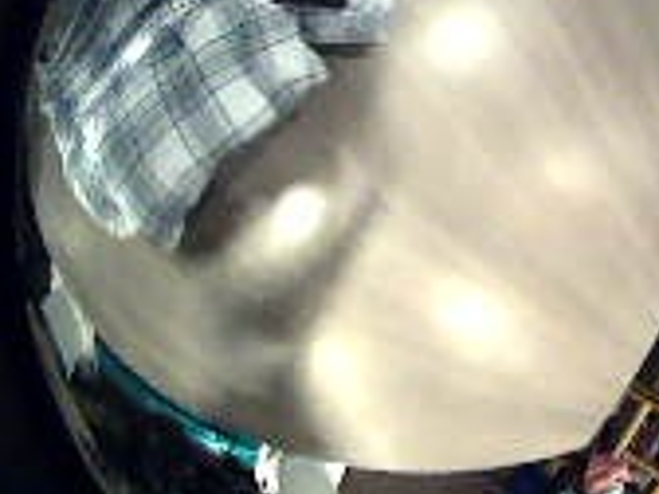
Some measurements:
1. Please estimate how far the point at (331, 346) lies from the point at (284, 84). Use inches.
9.8 in
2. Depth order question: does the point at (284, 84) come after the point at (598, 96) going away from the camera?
no
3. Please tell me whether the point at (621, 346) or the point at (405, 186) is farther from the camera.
the point at (621, 346)
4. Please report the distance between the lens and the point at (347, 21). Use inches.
9.2 in
